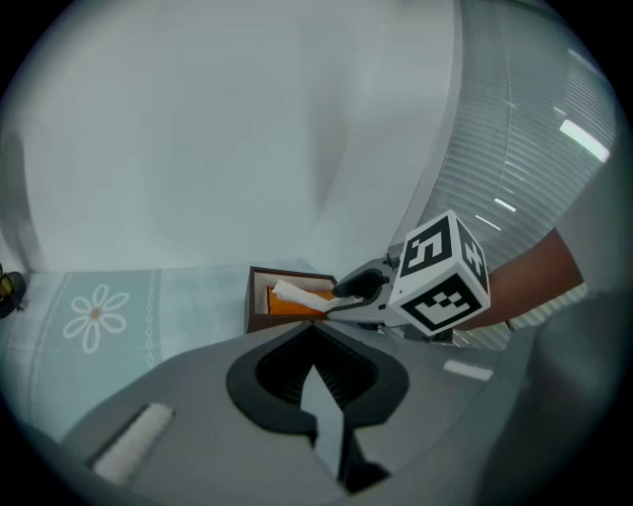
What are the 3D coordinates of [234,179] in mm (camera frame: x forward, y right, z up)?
(305, -190, 171)

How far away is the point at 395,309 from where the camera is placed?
111 mm

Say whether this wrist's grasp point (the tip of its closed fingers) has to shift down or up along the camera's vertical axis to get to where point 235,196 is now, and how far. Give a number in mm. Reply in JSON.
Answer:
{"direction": "up", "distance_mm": 190}

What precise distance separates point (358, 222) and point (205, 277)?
1.481ft

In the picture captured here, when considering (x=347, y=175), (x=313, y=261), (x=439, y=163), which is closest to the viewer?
(x=439, y=163)

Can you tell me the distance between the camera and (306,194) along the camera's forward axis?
18.08 inches

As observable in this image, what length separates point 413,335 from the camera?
5.39 inches

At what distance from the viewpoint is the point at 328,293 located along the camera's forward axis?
0.329m

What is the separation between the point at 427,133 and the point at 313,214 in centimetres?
43.5

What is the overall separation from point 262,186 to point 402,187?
36.9cm

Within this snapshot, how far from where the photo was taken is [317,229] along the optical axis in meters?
0.550

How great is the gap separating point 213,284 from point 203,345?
0.516 feet

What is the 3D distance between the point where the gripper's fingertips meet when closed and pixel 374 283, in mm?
127

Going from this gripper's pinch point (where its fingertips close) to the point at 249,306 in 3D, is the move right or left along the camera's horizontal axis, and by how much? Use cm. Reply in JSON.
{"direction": "left", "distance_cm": 10.5}

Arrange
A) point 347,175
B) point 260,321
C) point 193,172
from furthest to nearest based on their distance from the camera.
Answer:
1. point 347,175
2. point 193,172
3. point 260,321

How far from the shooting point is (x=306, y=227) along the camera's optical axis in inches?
20.95

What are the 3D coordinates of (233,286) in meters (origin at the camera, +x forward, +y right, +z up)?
(0.340, -0.205, -0.085)

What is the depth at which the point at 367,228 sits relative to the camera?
42.5 centimetres

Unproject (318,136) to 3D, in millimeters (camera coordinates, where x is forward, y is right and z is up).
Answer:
(376, 8, 340)

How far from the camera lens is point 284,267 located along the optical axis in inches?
19.78

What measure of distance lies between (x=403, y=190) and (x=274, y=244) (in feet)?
1.365

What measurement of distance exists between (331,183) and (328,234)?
0.183 metres

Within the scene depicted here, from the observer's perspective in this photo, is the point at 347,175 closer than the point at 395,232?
No

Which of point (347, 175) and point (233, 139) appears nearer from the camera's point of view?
point (233, 139)

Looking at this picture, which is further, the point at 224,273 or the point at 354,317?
the point at 224,273

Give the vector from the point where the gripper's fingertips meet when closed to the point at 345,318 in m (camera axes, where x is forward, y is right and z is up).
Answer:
(0.072, 0.030, -0.033)

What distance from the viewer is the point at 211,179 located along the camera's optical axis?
0.886ft
